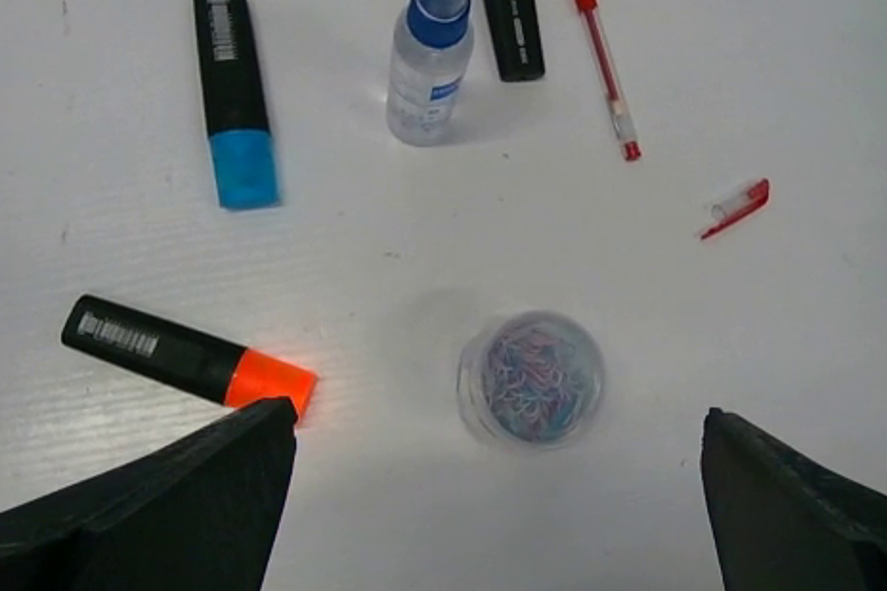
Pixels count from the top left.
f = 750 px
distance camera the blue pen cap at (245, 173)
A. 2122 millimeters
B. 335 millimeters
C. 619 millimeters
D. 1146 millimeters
B.
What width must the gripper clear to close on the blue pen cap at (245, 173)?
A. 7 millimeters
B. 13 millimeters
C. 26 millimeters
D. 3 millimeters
C.
